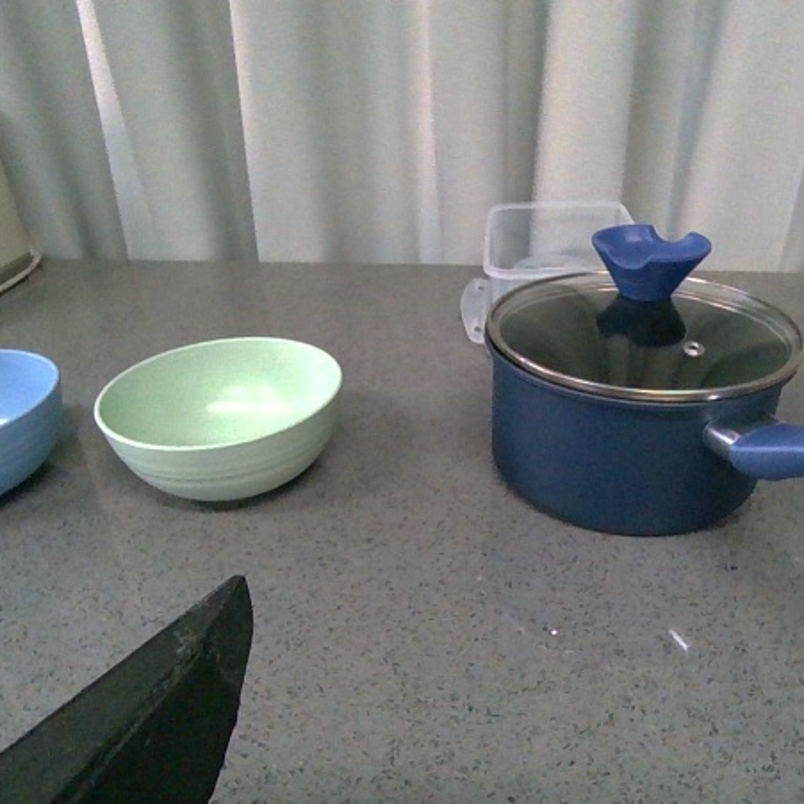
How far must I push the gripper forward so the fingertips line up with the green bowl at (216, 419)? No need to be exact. 13 inches
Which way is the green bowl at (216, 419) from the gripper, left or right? left
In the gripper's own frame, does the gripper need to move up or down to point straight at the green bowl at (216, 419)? down
